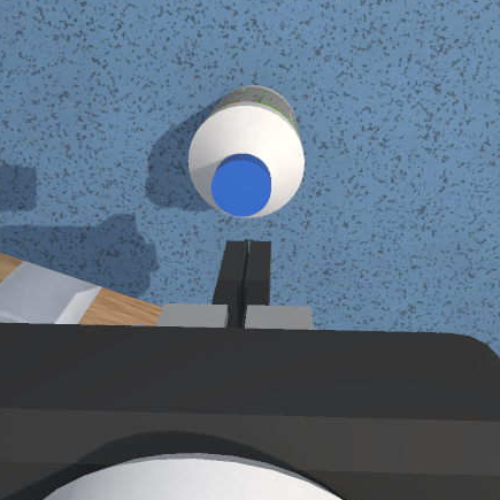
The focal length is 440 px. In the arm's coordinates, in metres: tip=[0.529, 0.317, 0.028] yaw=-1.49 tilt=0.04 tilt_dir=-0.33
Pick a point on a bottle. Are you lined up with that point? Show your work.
Bottle: pixel (247, 153)
Spot straight below the gripper: (257, 191)
Offset right in the picture ≈ -0.006 m
Offset up in the picture ≈ 0.015 m
Picture right, in the arm's axes = (cos(yaw), sin(yaw)) = (cos(-1.49), sin(-1.49)) = (0.081, -0.997)
Picture up, in the arm's axes = (-sin(yaw), cos(yaw)) = (0.997, 0.081)
Move = offset right · picture right + offset up · picture up = -0.006 · (0.081, -0.997) + 0.015 · (0.997, 0.081) = (0.014, 0.007) m
Target = tip + move = (0.529, 0.317) + (0.014, 0.007) = (0.543, 0.324) m
Length of the move = √(0.014² + 0.007²) = 0.016 m
Lined up (within 0.02 m)? 0.016 < 0.02, so yes
